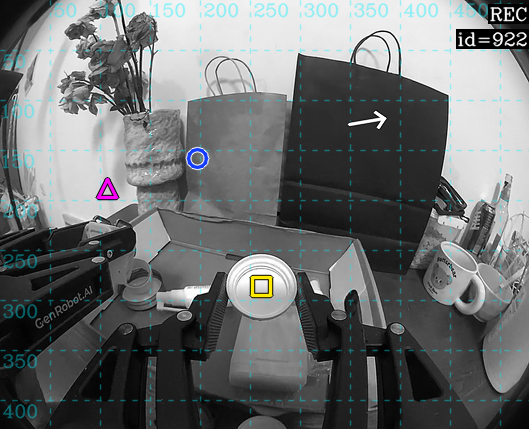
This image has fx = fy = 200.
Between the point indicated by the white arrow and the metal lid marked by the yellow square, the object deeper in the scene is the point indicated by the white arrow.
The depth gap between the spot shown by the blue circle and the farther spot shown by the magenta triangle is 16.5 centimetres.
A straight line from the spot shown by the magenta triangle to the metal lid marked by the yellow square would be 68.8 centimetres long.
